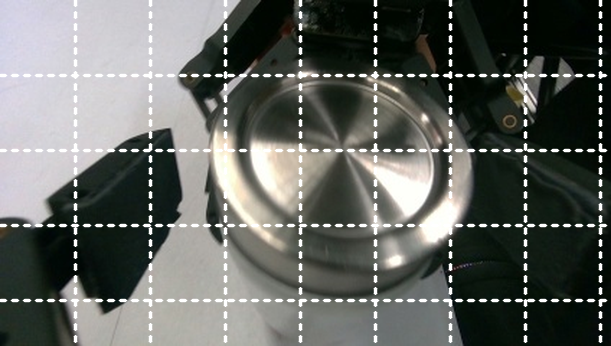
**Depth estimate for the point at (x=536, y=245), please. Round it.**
About 7 centimeters.

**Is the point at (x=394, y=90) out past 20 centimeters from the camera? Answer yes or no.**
No.

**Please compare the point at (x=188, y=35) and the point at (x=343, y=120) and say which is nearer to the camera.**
The point at (x=343, y=120).

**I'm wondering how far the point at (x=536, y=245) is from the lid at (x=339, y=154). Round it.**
About 5 centimeters.

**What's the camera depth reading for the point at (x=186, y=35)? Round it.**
About 35 centimeters.

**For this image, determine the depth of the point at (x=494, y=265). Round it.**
About 21 centimeters.

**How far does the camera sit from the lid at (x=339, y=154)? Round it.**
About 8 centimeters.

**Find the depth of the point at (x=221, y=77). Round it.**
About 12 centimeters.

